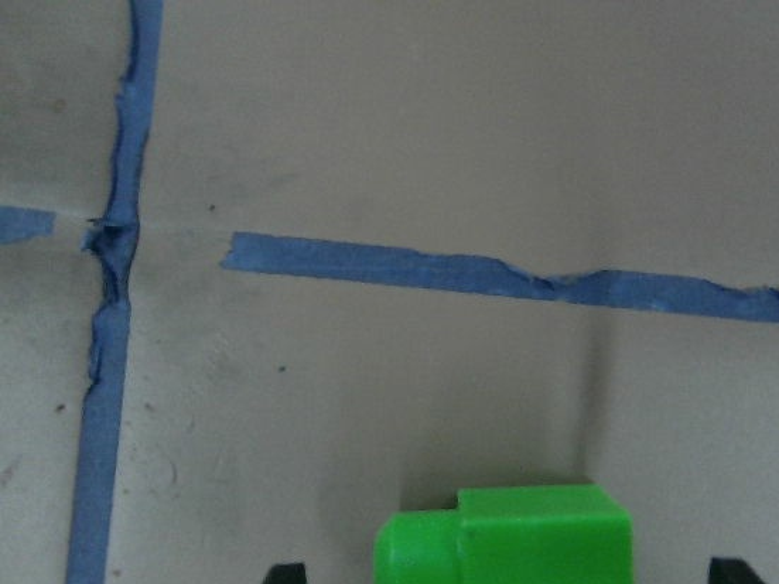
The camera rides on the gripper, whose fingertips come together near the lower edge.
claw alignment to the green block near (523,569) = Right: 0.1 inches / up: 0.4 inches
